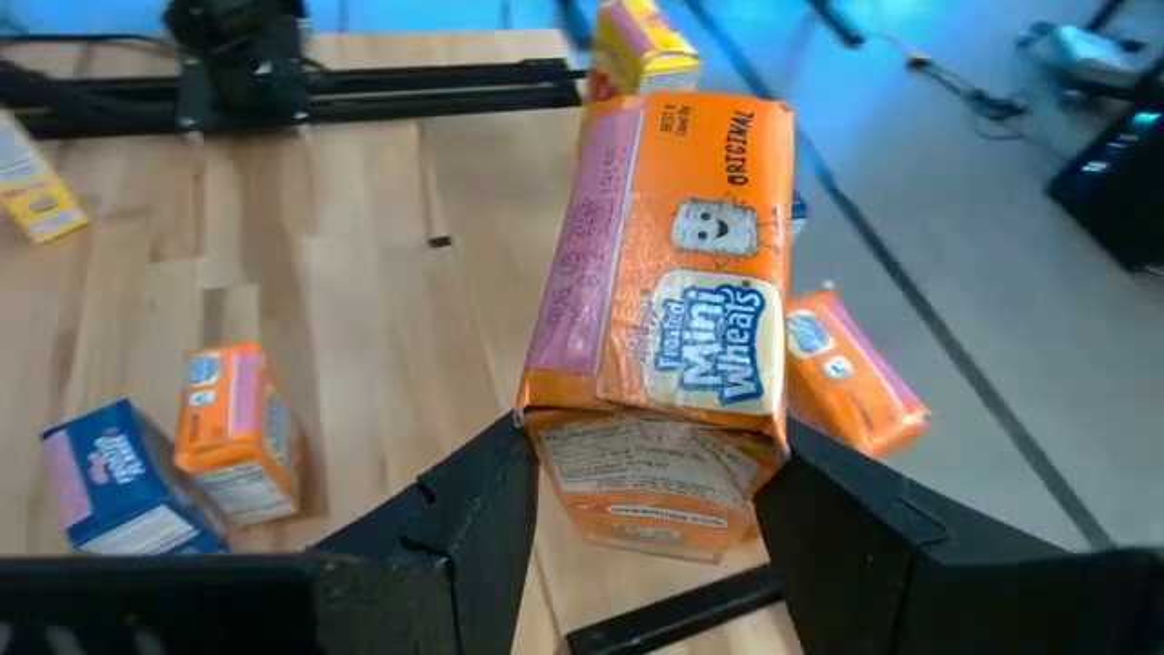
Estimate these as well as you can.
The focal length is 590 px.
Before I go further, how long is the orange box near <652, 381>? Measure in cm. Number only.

10.5

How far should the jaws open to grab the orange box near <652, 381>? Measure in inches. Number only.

1.5

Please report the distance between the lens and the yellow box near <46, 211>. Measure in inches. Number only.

19.8

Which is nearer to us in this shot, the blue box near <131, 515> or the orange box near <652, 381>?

orange box

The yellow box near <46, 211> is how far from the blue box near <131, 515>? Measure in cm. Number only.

36.7

